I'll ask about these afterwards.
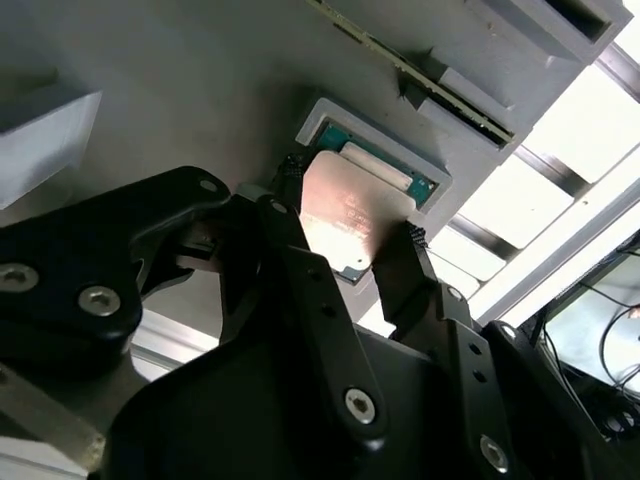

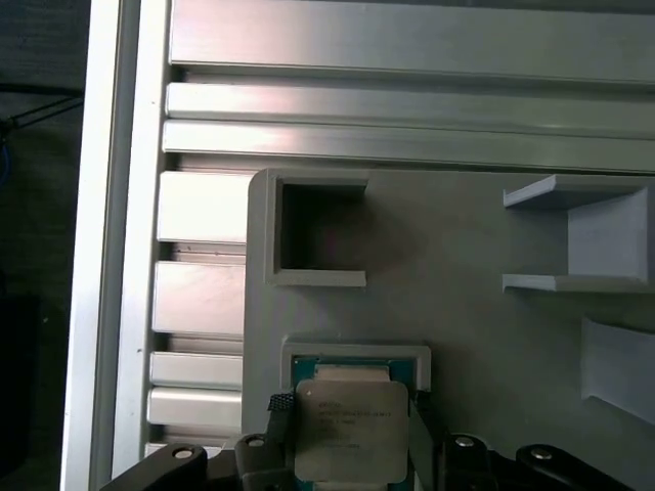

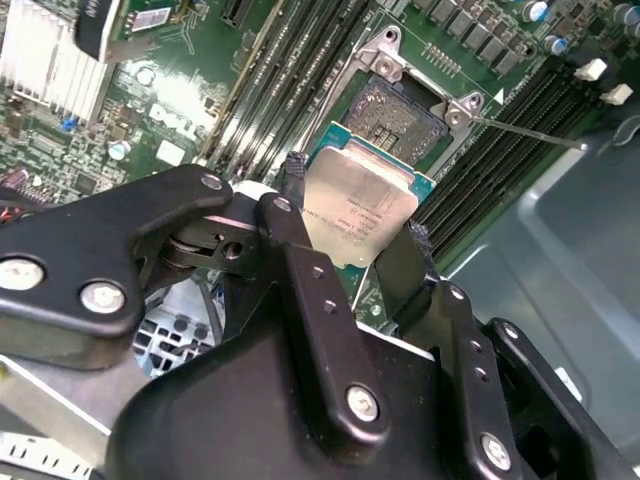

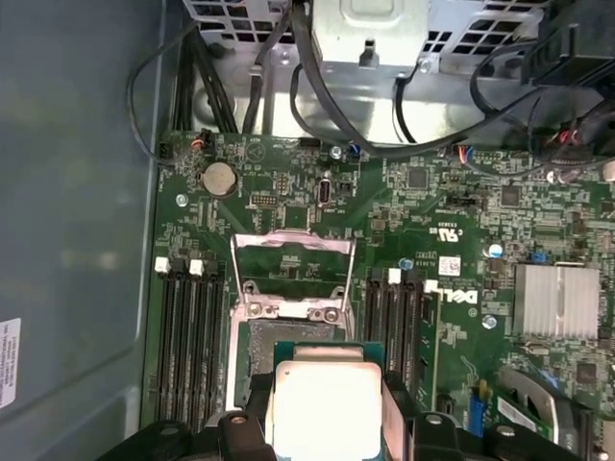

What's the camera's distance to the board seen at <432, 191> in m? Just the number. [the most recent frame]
0.236
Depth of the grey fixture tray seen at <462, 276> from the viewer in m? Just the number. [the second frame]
0.169
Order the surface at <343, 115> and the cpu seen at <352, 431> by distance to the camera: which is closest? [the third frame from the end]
cpu seen at <352, 431>
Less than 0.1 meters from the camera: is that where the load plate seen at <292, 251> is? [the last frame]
Nope
